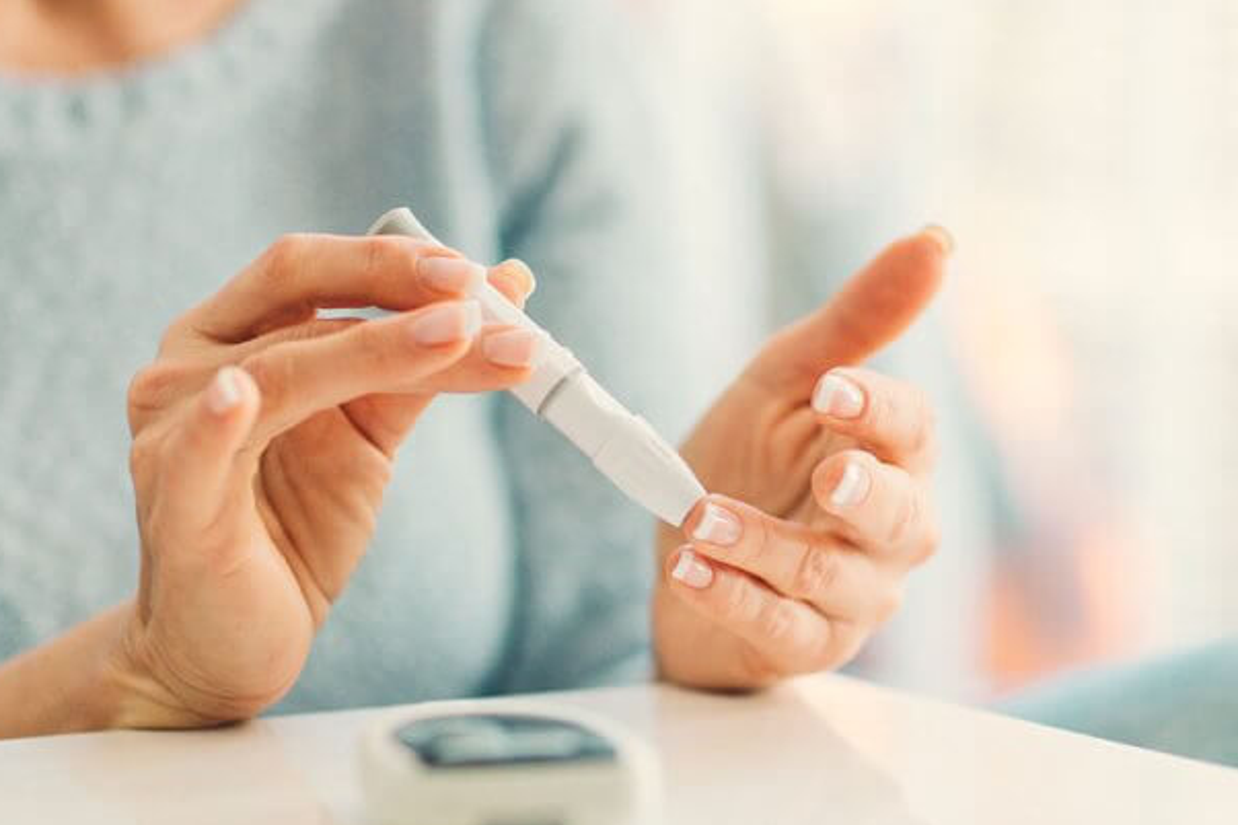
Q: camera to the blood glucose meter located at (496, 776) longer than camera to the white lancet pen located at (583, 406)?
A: no
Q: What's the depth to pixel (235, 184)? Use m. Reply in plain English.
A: In camera coordinates, pixel (235, 184) has a depth of 1.029 metres.
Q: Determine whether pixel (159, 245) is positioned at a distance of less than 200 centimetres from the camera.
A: yes
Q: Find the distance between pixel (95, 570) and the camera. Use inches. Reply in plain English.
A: In camera coordinates, pixel (95, 570) has a depth of 37.2 inches.
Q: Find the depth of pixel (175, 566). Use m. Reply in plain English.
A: The camera sees pixel (175, 566) at a depth of 0.718 metres.
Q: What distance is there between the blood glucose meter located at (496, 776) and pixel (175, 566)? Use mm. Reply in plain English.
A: The actual distance between the blood glucose meter located at (496, 776) and pixel (175, 566) is close to 170 millimetres.
